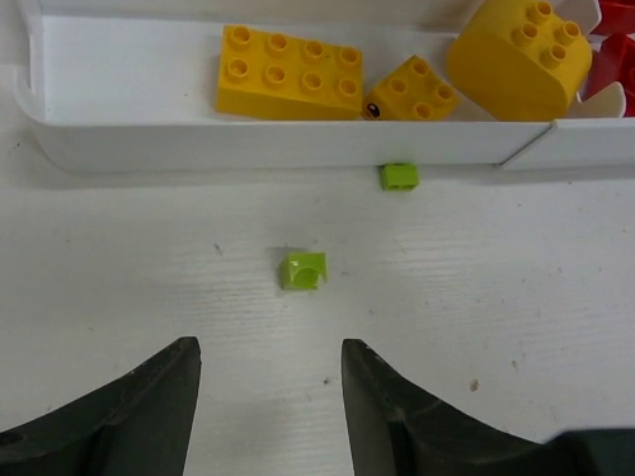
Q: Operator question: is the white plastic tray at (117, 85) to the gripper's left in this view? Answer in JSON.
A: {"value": true}
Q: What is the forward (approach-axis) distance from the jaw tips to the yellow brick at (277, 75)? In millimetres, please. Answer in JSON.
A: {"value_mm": 126}
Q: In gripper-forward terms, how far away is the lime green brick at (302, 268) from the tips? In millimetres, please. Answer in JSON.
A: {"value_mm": 55}
